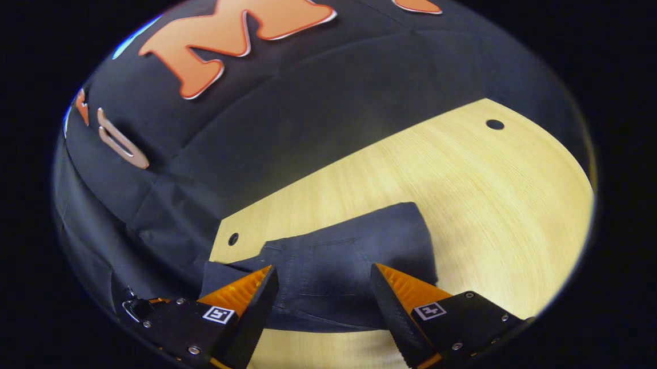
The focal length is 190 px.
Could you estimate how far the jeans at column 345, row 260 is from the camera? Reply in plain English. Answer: It's about 28.7 cm away.
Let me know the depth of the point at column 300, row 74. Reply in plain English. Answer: I'd say 31.9 cm.
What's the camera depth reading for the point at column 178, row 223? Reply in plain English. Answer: The point at column 178, row 223 sits about 56.4 cm away.
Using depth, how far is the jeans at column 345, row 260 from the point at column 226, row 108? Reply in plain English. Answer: Best guess: 44.3 cm.
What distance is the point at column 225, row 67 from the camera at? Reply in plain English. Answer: The camera is 26.2 cm from the point at column 225, row 67.
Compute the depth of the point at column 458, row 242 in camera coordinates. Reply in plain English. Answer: 22.4 cm, roughly.
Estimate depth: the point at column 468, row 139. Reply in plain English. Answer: About 33.5 cm from the camera.
